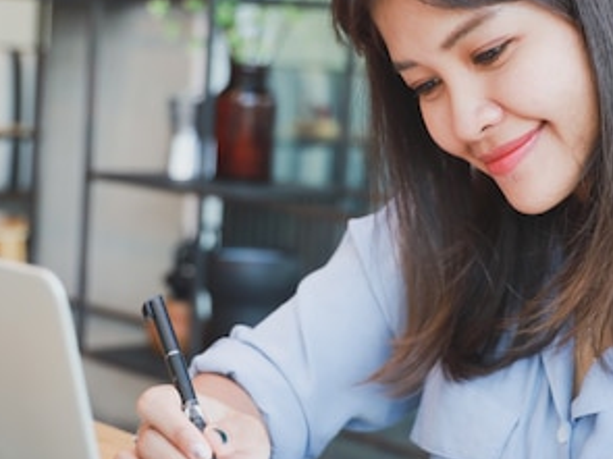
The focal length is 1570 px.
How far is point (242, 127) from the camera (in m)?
3.70
